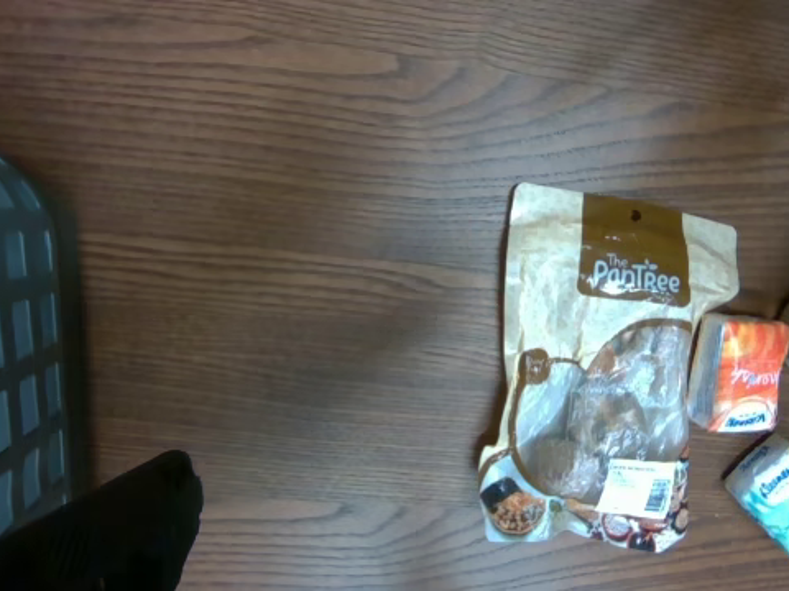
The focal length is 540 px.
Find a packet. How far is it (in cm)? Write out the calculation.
Position in the image: (620, 263)
Edges: (588, 535), (629, 201)
Apparent size = sqrt((629 - 588)^2 + (535 - 201)^2) = 337 px
Real size ≈ 21.3 cm
Depth = focal length * real size / apparent size = 540 * 21.3 / 337 = 34.1 cm
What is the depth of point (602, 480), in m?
0.332
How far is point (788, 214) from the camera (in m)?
0.357
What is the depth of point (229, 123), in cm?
30.9
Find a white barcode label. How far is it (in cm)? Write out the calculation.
Position in the image: (638, 486)
Edges: (632, 514), (639, 462)
Apparent size = sqrt((639 - 632)^2 + (514 - 462)^2) = 52 px
Real size ≈ 3.4 cm
Depth = focal length * real size / apparent size = 540 * 3.4 / 52 = 35.3 cm
